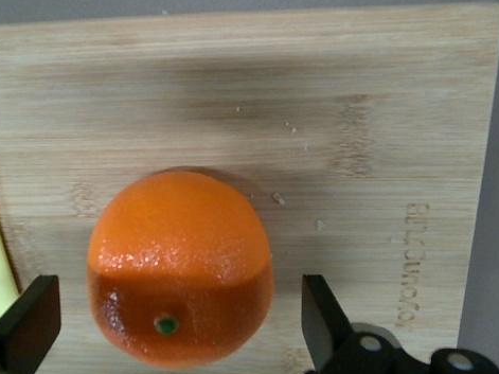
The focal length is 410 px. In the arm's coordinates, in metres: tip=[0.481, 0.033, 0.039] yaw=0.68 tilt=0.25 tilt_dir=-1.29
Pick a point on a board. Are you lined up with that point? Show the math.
Board: pixel (344, 118)
Spot straight below the gripper: (182, 283)
Error right in the image: about 0.066 m
Error up in the image: about 0.060 m
Image right, in the arm's axes = (cos(yaw), sin(yaw)) = (cos(0.68), sin(0.68)) = (0.778, 0.629)
Image up, in the arm's axes = (-sin(yaw), cos(yaw)) = (-0.629, 0.778)
Move = error right * image right + error up * image up = 0.066 * (0.778, 0.629) + 0.060 * (-0.629, 0.778) = (0.014, 0.088) m
Target = tip + move = (0.481, 0.033) + (0.014, 0.088) = (0.495, 0.121) m
Distance to move = sqrt(0.014^2 + 0.088^2) = 0.089 m
Lined up (within 0.02 m)? 0.089 >= 0.02, so no
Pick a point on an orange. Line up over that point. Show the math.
Orange: pixel (179, 269)
Spot straight below the gripper: (182, 283)
Error right in the image: about 0.003 m
Error up in the image: about 0.020 m
Image right, in the arm's axes = (cos(yaw), sin(yaw)) = (cos(0.68), sin(0.68)) = (0.778, 0.629)
Image up, in the arm's axes = (-sin(yaw), cos(yaw)) = (-0.629, 0.778)
Move = error right * image right + error up * image up = 0.003 * (0.778, 0.629) + 0.020 * (-0.629, 0.778) = (-0.010, 0.017) m
Target = tip + move = (0.481, 0.033) + (-0.010, 0.017) = (0.471, 0.050) m
Distance to move = sqrt((-0.010)^2 + 0.017^2) = 0.01972 m
Lined up already (within 0.02 m)? 0.01972 < 0.02, so yes
